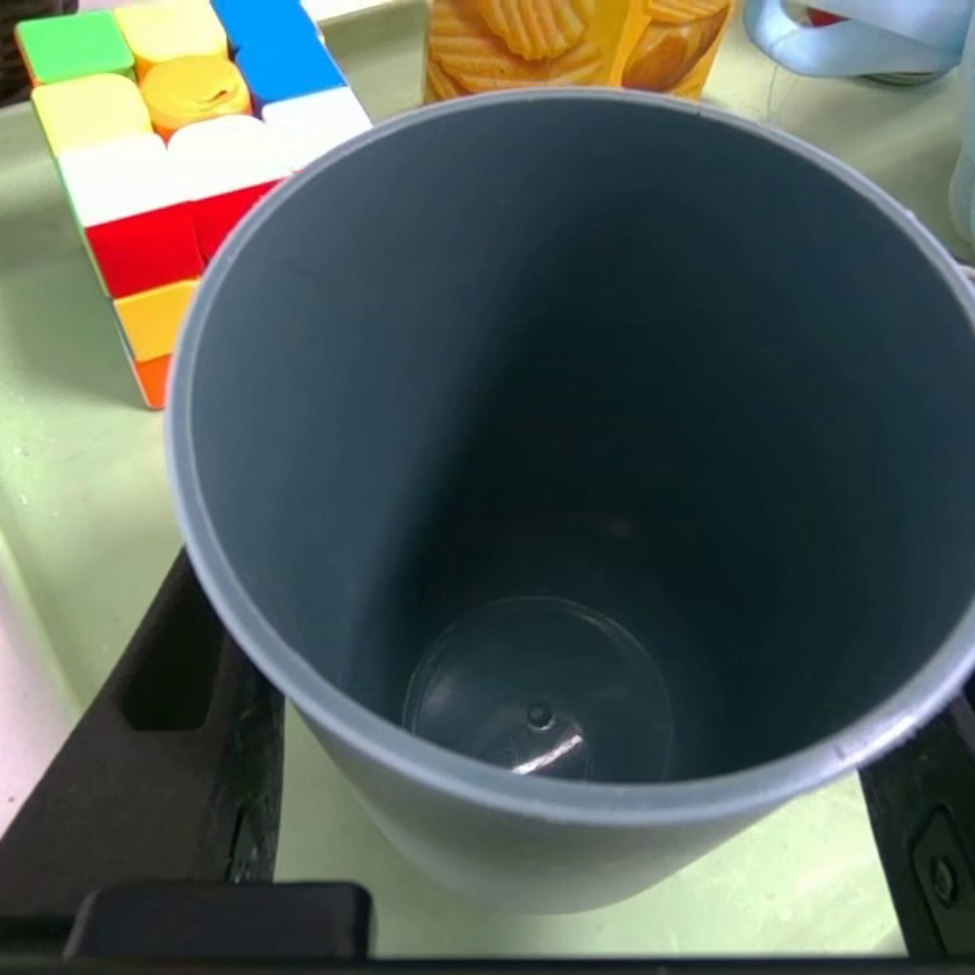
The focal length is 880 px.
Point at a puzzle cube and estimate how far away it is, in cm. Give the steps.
Pixel: (191, 96)
Edge pixels: (76, 221), (364, 113)
Size in the image = √((364 - 76)² + (221 - 113)²) = 308 px
True size ≈ 5.6 cm
Distance = focal length · true size / size in the image = 880 · 5.6 / 308 = 16.0 cm
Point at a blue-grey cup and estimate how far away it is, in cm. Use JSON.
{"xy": [601, 435], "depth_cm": 12.5}
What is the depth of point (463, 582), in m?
0.152
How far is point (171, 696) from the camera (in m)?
0.084
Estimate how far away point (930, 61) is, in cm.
21.9
